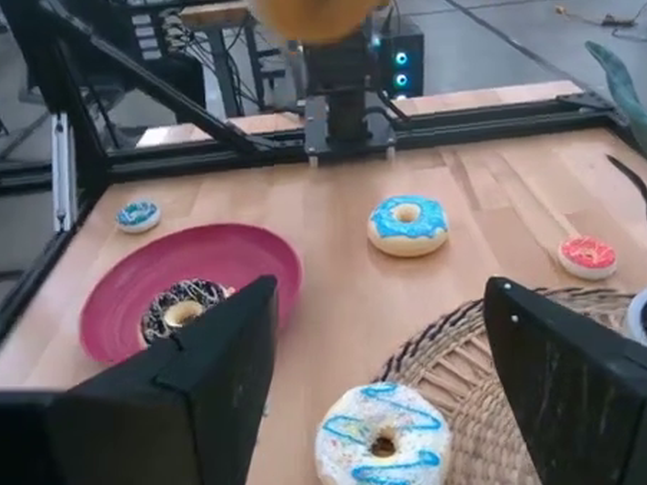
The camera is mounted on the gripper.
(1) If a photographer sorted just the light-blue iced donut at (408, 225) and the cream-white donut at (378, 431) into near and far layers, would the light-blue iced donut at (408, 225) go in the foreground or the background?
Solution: The background.
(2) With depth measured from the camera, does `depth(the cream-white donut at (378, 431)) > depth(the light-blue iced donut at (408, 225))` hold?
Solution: No.
